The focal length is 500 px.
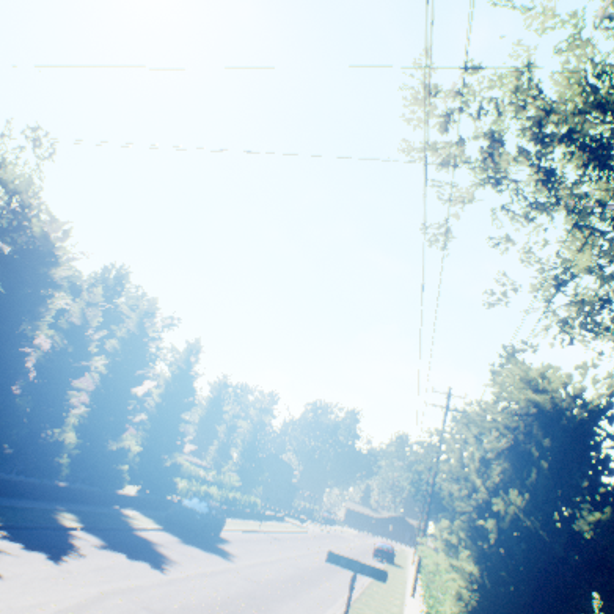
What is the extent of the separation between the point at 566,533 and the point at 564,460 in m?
1.01

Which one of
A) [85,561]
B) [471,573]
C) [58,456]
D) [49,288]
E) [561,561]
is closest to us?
[561,561]

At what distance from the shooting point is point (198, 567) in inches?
672

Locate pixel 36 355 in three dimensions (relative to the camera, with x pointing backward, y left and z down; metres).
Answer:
(-19.14, 10.86, 1.97)

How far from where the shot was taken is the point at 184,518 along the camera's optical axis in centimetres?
2381

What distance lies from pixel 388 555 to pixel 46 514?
3765 centimetres

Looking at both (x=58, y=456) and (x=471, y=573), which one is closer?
(x=471, y=573)

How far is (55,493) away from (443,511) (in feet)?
224

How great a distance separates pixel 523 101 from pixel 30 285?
1796 centimetres

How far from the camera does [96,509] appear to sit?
2157cm

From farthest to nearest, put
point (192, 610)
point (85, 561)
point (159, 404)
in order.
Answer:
point (159, 404)
point (85, 561)
point (192, 610)

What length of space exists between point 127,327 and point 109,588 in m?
17.3

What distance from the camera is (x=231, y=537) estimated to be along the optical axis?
28.4 metres

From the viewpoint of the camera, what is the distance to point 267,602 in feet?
50.8

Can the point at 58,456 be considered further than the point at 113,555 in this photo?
Yes

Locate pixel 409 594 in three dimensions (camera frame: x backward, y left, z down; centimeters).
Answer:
(-2854, -551, 1604)

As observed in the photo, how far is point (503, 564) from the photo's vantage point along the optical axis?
23.6 ft

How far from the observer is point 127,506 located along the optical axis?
25.8m

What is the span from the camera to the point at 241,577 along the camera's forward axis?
17.9 meters

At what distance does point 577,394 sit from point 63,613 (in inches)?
376

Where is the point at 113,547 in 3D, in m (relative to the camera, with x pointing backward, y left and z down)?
(-15.80, 6.35, 7.86)

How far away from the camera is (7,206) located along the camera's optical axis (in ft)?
74.4

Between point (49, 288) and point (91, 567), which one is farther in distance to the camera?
point (49, 288)
